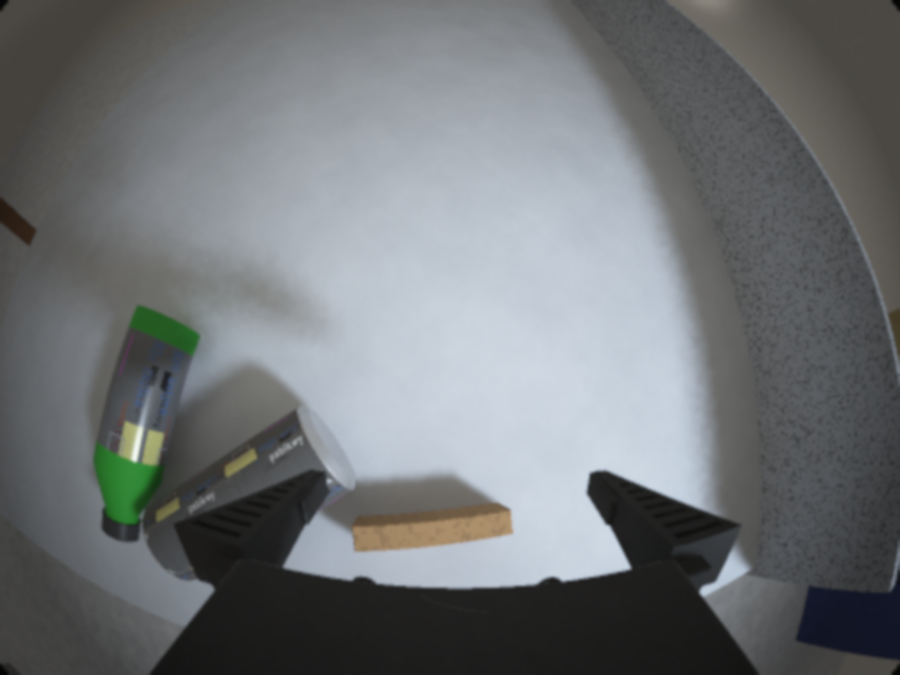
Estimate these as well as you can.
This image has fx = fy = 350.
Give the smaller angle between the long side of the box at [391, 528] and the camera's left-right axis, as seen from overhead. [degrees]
6

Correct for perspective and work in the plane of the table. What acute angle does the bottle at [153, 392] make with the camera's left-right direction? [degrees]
78

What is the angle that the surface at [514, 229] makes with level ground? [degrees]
0

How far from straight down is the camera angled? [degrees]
20

